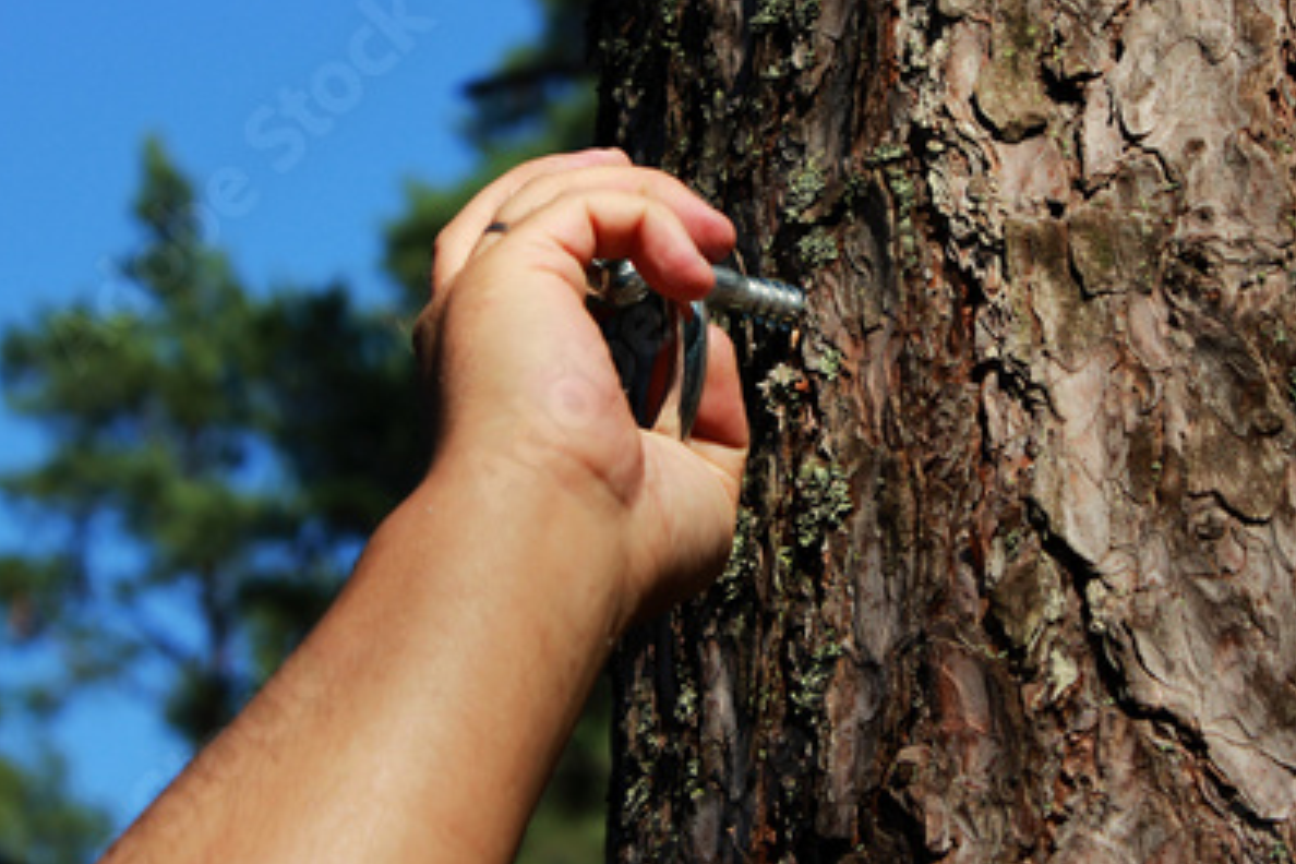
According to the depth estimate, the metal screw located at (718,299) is 0.595 m from the camera.
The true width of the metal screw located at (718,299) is 0.011 m.
